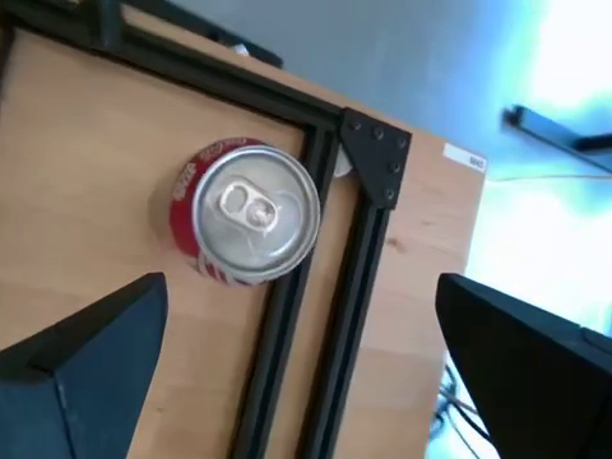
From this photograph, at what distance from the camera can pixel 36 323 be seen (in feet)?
0.76

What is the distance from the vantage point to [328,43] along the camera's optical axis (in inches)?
50.90

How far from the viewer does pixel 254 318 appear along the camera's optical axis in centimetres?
29.3

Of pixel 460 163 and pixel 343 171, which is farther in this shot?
pixel 460 163

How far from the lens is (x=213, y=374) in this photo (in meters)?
0.28

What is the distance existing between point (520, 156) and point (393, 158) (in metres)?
1.56

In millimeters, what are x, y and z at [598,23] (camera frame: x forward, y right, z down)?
(1823, 1193, -846)

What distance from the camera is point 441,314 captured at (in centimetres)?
11.1

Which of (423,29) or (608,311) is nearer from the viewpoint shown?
(423,29)

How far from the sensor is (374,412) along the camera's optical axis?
1.075ft

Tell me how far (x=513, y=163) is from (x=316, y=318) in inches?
62.12

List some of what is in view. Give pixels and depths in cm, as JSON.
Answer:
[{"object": "black frame rail", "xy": [297, 293], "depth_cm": 29.0}]

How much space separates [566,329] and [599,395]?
0.01 metres

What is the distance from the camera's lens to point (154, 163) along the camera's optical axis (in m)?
0.26

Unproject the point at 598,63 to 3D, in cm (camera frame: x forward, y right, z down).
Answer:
(183.4, 120.2, -68.9)

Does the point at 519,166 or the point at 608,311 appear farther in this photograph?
the point at 608,311

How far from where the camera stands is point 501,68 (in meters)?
1.61

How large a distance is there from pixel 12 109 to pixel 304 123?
0.18 metres
